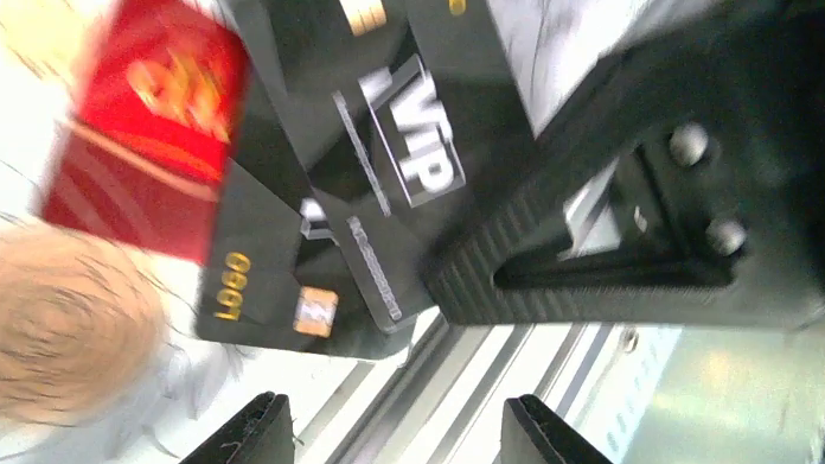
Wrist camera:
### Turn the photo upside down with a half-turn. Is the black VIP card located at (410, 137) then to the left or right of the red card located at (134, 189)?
left

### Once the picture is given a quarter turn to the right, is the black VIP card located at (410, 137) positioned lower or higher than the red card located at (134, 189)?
lower

